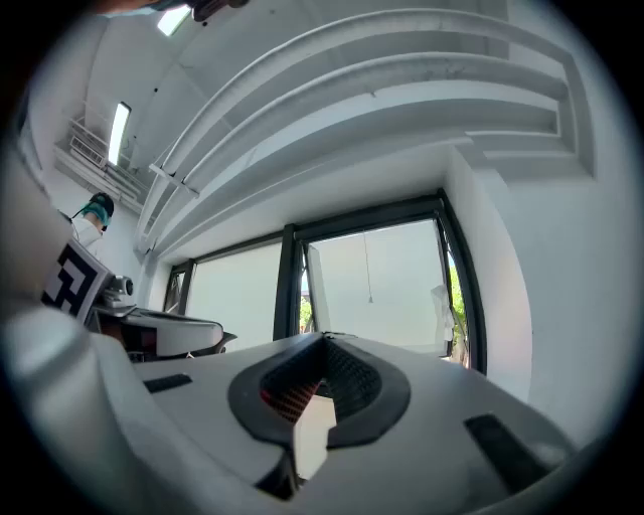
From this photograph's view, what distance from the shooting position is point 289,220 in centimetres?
95.4

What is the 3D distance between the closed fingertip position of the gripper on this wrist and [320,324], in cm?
94.6

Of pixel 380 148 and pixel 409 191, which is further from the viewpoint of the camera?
pixel 409 191

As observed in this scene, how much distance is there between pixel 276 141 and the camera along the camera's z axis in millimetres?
653

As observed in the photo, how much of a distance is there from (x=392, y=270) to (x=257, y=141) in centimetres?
100.5

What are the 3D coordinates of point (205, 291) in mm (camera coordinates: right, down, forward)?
(-1355, 426, 1490)

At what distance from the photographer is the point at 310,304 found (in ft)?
3.160

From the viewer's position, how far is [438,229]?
26.82 inches

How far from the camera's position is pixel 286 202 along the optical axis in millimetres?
794

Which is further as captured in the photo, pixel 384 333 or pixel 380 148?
pixel 384 333

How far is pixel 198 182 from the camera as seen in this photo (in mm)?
829

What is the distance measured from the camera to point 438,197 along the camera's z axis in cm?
64.3

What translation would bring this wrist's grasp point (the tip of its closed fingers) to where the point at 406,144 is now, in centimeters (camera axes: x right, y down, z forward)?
(34.7, -50.2, 38.5)

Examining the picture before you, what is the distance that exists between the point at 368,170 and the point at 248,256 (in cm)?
112.3

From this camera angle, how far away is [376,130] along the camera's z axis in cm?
57.4

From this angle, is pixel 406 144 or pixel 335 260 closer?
pixel 406 144

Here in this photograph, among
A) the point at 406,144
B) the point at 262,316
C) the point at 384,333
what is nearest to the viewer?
the point at 406,144

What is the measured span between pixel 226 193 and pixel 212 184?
12.8 cm

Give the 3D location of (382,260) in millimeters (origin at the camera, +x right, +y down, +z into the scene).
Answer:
(344, 31, 832)

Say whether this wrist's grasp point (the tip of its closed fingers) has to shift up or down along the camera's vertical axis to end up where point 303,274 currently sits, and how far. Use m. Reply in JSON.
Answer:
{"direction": "down", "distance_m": 0.071}

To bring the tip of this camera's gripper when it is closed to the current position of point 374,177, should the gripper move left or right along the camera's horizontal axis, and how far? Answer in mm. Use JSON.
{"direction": "right", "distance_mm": 245}

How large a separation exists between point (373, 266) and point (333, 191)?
0.468 m

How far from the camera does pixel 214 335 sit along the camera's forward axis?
13.7 centimetres

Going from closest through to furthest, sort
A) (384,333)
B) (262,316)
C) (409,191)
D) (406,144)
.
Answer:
(406,144) < (409,191) < (384,333) < (262,316)

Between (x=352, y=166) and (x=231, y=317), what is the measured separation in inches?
59.45

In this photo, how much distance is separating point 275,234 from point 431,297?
107.3 cm

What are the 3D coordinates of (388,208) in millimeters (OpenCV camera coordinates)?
(344, -238, 733)
